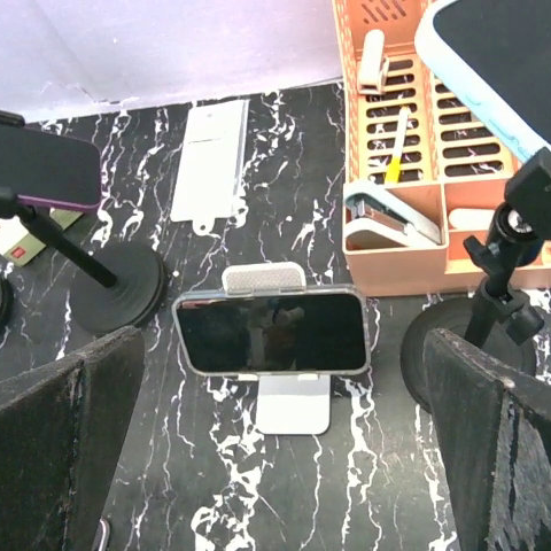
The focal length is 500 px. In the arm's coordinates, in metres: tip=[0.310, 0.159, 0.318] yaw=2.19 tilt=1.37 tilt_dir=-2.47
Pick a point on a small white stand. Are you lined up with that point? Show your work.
Small white stand: at (290, 412)
Where the gripper would land if lowered vertically: (384, 468)
Error right in the image ≈ -0.078 m
Error up in the image ≈ 0.049 m
Image right, in the arm's axes = (cos(yaw), sin(yaw)) = (cos(2.19), sin(2.19)) = (-0.580, 0.814)
Image up, in the arm's axes = (-sin(yaw), cos(yaw)) = (-0.814, -0.580)
Move = error right × image right + error up × image up = -0.078 × (-0.580, 0.814) + 0.049 × (-0.814, -0.580) = (0.005, -0.092) m
Target = tip + move = (0.310, 0.159) + (0.005, -0.092) = (0.315, 0.067) m
Distance to move = √(0.005² + (-0.092)²) = 0.092 m
Lined up (within 0.02 m)? 0.092 ≥ 0.02, so no
